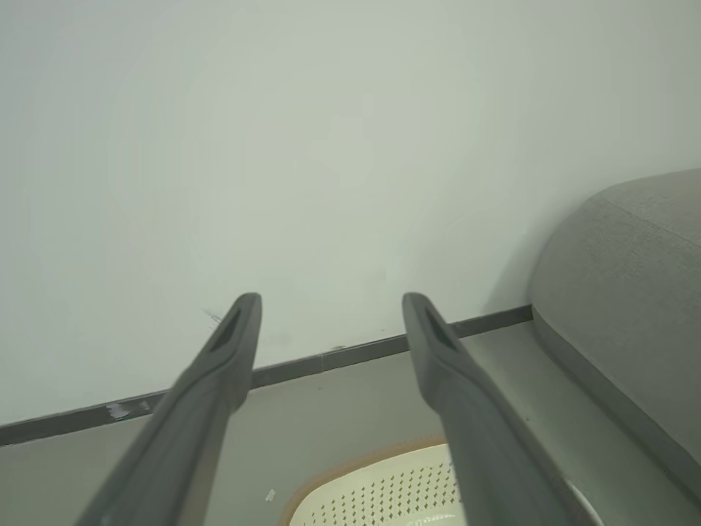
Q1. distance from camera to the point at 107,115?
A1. 35.3 centimetres.

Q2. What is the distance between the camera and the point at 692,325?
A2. 39.5 centimetres.

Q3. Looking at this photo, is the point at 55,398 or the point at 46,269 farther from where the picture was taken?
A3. The point at 55,398.

